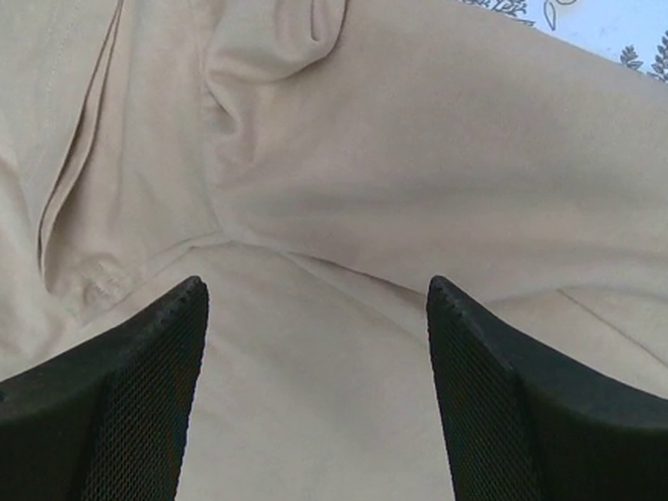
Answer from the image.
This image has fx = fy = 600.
(1) Could you estimate how far the spot at <667, 163> is from the camera?
Solution: ~194 mm
(2) How far is the spot at <63, 405> to the spot at <553, 164>?
Solution: ~176 mm
(3) I'd like the distance from the camera to the spot at <285, 271>.
Solution: ~241 mm
